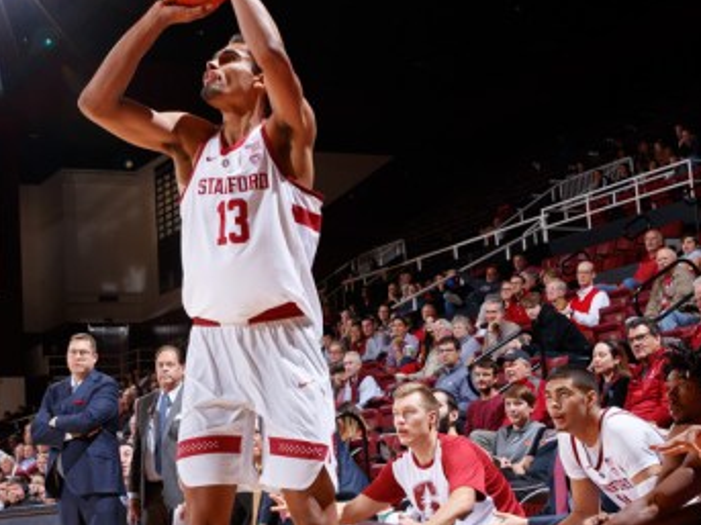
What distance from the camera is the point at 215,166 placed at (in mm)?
3802

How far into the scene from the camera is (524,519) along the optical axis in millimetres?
4890

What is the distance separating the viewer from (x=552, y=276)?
11.9 m

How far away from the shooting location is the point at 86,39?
17.2 meters

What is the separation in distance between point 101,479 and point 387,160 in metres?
17.0

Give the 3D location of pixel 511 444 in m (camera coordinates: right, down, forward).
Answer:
(0.81, 0.93, 7.22)

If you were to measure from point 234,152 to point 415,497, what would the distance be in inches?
75.3

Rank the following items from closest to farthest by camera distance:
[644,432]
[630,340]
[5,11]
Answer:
[644,432] → [630,340] → [5,11]

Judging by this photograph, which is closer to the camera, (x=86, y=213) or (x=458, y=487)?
(x=458, y=487)

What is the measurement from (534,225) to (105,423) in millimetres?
10771

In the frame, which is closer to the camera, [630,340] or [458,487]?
[458,487]

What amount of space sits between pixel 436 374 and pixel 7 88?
34.8 ft

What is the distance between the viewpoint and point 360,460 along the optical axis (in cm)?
857

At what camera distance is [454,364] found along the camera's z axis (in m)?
11.2

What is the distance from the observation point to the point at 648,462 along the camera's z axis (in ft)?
15.6

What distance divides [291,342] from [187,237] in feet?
1.48

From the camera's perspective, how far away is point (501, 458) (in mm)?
7105

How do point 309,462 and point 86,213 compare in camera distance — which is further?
point 86,213

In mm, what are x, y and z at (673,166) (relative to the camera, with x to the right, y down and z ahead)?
(3156, -950, 14070)

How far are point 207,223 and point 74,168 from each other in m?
21.9

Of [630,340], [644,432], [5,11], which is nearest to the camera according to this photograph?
[644,432]

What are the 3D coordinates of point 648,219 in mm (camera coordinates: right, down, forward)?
(2887, -422, 13915)

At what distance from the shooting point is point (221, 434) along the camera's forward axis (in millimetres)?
3633
